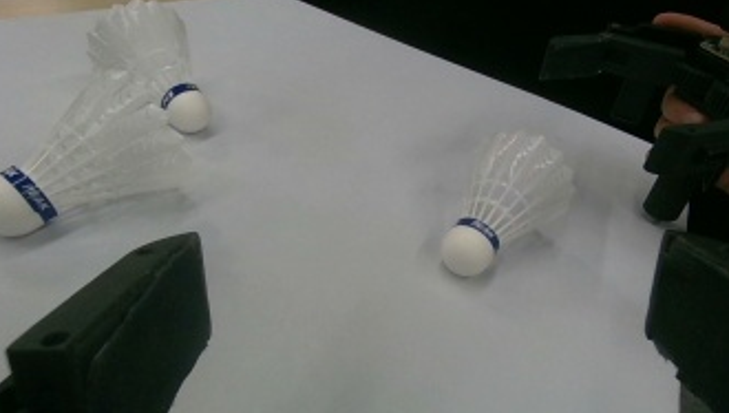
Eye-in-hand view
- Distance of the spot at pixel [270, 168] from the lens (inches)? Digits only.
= 11.1
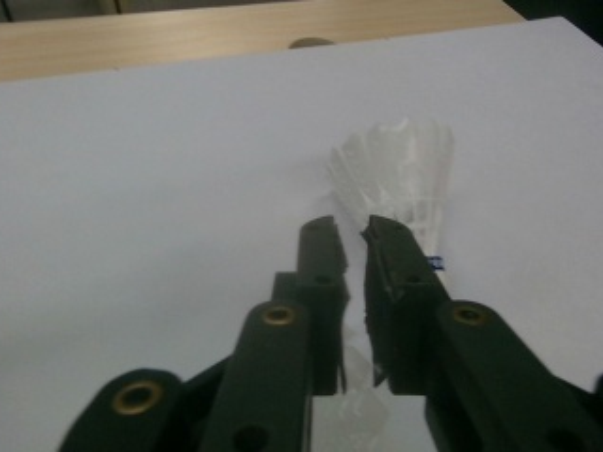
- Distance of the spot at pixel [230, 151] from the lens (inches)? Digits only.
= 9.1
